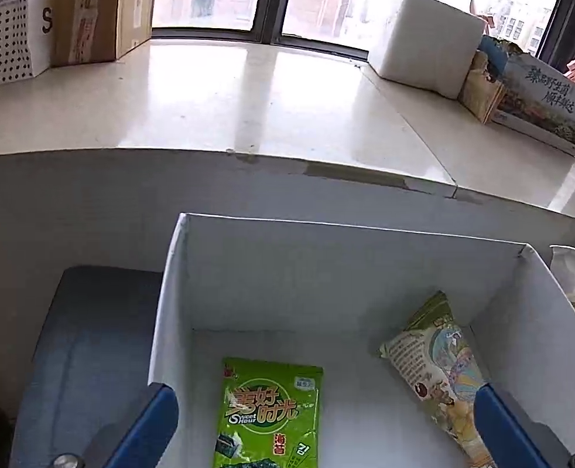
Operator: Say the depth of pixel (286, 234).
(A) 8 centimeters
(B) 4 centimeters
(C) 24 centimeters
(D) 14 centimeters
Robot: C
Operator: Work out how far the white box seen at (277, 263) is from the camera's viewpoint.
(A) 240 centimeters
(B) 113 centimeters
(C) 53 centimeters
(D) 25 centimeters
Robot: D
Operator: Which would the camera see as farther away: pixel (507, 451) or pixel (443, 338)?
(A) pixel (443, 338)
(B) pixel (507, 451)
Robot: A
